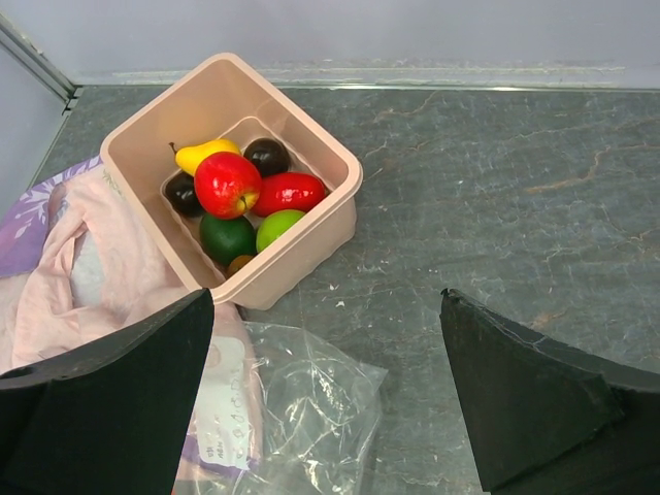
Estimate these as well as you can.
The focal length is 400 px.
Not the length, the width: how wide is the red fruit at [228, 180] (cm)?
7.7cm

distance from camera to the yellow fake pear at [189, 157] (cm)?
54.1cm

Roughly how far is the pink cloth at [44, 324] from the red fruit at [228, 180] in the actual scene (cm)?
35.6cm

